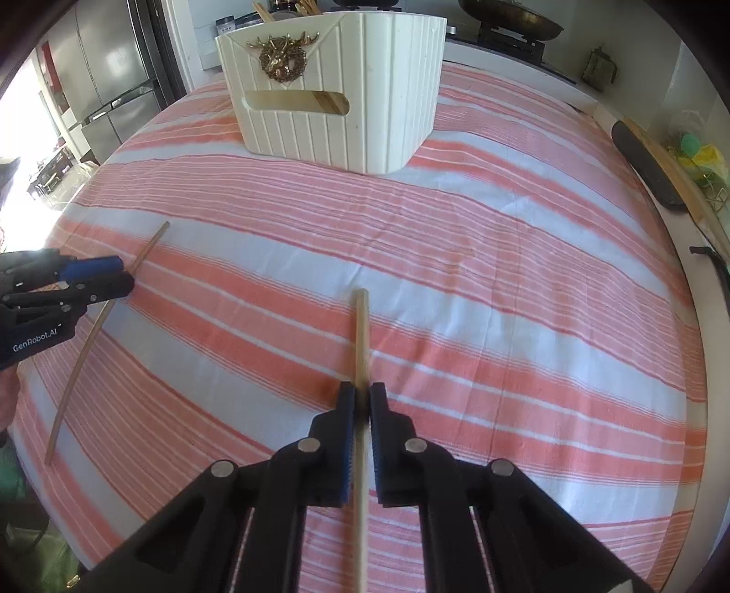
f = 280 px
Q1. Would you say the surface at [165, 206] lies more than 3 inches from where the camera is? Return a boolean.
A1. True

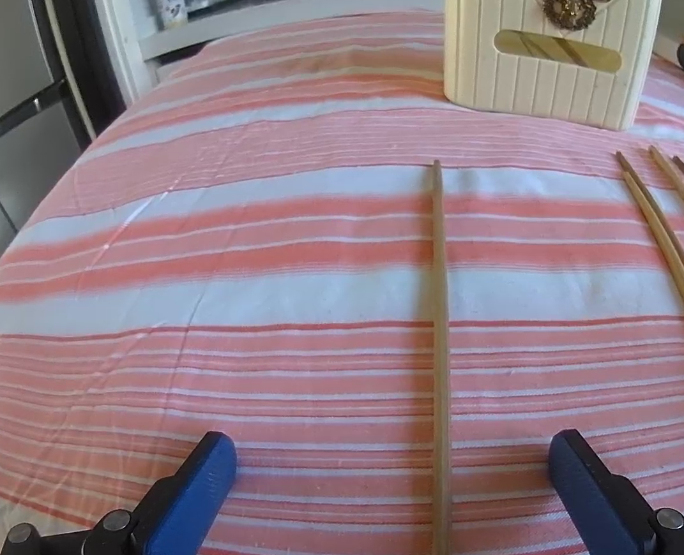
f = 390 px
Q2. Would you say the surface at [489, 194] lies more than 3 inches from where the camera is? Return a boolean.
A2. True

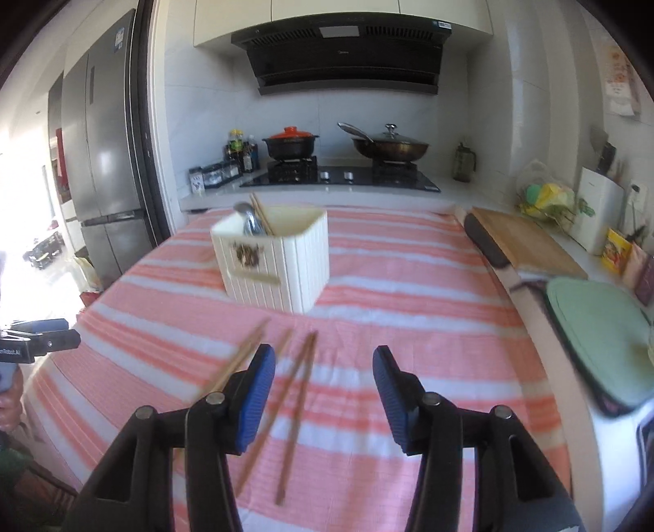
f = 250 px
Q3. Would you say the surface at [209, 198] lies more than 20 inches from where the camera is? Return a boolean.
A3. True

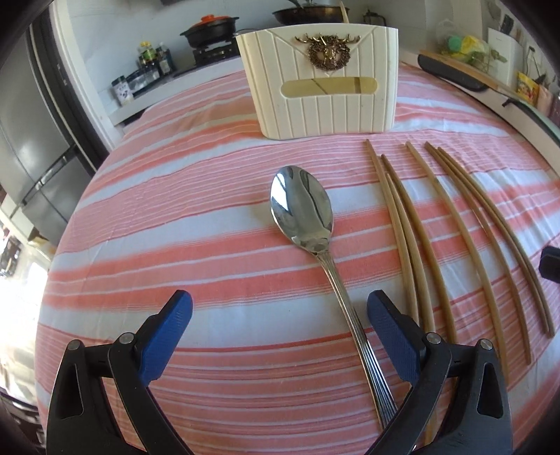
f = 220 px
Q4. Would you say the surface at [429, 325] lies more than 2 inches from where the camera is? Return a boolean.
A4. True

